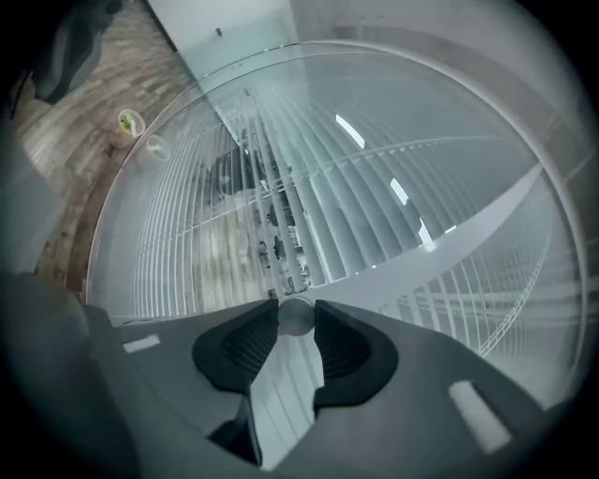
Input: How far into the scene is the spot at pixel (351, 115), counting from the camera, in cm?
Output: It's 23.1cm away.
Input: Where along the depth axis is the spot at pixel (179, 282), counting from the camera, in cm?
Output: About 18.0cm.
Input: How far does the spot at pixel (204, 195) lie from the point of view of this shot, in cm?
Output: Roughly 23.4cm.
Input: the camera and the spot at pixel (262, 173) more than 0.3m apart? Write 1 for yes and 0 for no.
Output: 0
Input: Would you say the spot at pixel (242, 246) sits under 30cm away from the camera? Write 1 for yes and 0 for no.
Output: 1
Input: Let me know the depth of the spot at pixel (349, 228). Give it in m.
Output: It's roughly 0.160m from the lens.
